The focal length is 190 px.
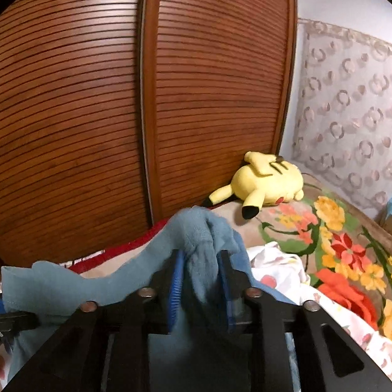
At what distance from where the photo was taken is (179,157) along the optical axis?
0.681 m

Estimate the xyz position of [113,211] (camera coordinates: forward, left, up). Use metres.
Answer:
(0.663, 0.299, -0.055)

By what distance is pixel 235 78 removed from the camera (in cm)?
62.8

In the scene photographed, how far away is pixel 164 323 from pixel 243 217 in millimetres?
657

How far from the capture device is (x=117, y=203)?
658 millimetres

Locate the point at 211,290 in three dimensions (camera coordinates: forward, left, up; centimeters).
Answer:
(9.6, -0.8, -5.1)

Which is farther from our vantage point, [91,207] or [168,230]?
[91,207]

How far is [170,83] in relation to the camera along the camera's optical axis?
514mm

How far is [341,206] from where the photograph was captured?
0.842m

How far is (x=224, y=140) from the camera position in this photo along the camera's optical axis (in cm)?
76.1

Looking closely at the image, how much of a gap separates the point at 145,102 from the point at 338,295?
33.81 inches

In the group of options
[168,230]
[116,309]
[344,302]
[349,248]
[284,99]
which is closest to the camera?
[116,309]

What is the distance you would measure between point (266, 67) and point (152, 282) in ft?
2.929

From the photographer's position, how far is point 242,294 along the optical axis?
2.84 inches

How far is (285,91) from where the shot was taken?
79.4 cm

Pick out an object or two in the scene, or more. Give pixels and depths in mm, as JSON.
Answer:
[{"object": "floral blanket", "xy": [357, 259], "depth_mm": 580}, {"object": "wooden louvred wardrobe doors", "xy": [106, 118], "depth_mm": 495}]

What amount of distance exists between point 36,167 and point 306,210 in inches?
41.38

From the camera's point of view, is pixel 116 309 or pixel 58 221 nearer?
pixel 116 309
